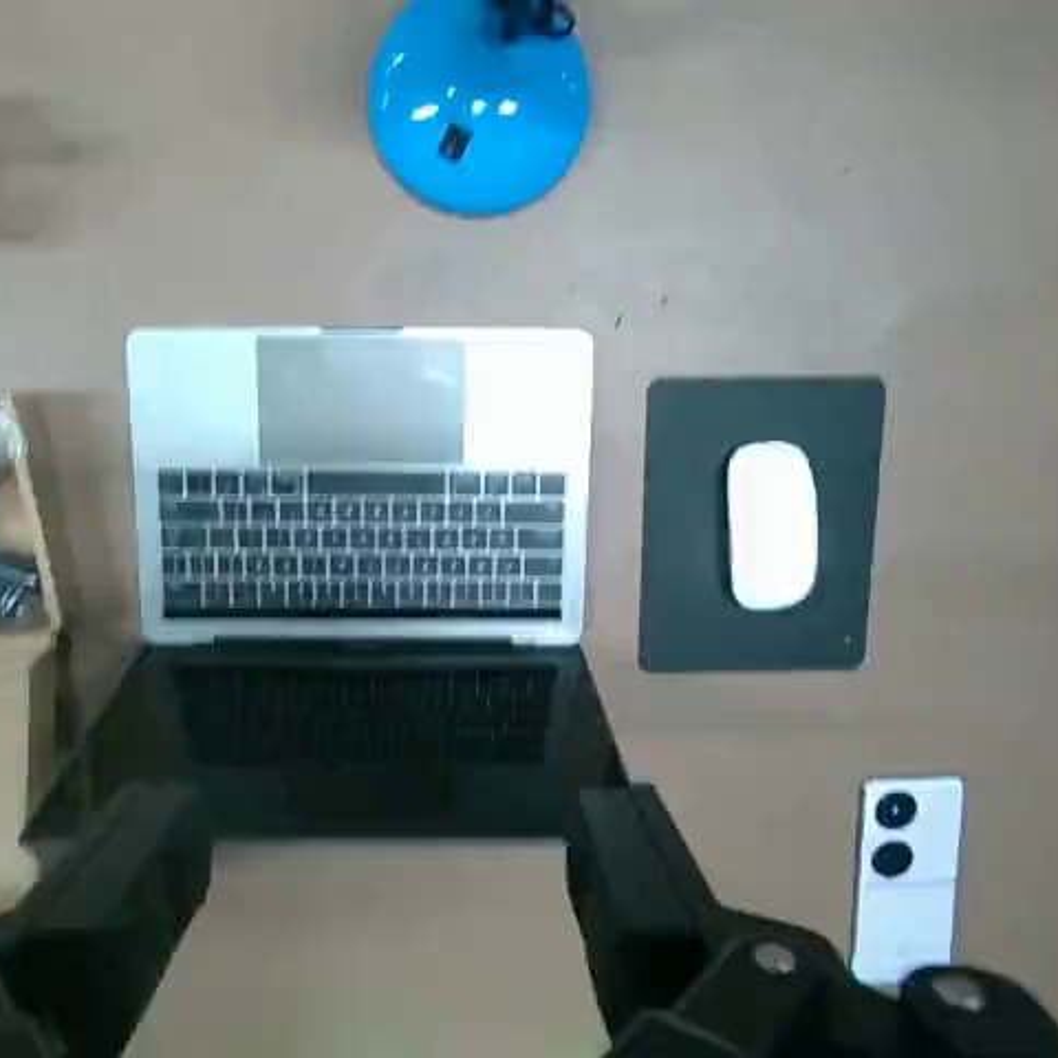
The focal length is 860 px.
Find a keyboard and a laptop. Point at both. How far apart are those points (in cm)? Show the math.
Keyboard: pixel (254, 541), depth ≈ 57.9 cm
Laptop: pixel (362, 508), depth ≈ 57.7 cm
Difference in the image plane ≈ 7.7 cm
Depth difference = 57.9 − 57.7 = 0.2 cm
Distance = √(difference in the image plane² + depth difference²) = √(7.7² + 0.2²) = 7.7 cm
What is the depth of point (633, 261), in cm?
55.6
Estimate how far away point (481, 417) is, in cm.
56.7
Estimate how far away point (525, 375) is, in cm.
56.2
